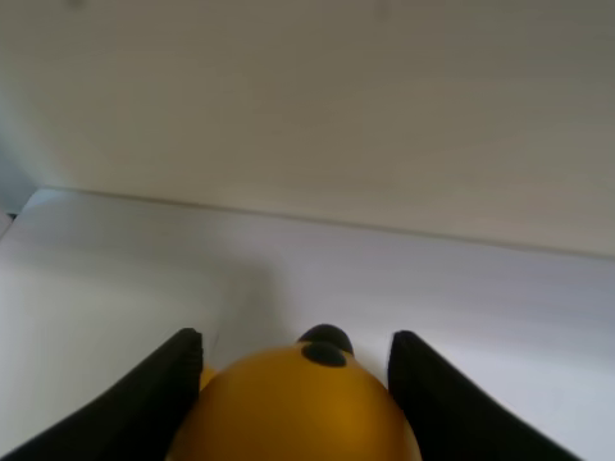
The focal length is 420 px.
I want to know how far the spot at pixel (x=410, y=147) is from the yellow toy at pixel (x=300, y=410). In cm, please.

roughly 13.6 cm

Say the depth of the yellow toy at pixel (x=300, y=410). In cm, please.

It's about 7.7 cm away.

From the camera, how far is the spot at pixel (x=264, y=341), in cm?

The spot at pixel (x=264, y=341) sits about 19.9 cm away.

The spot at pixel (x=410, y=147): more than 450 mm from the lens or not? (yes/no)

No

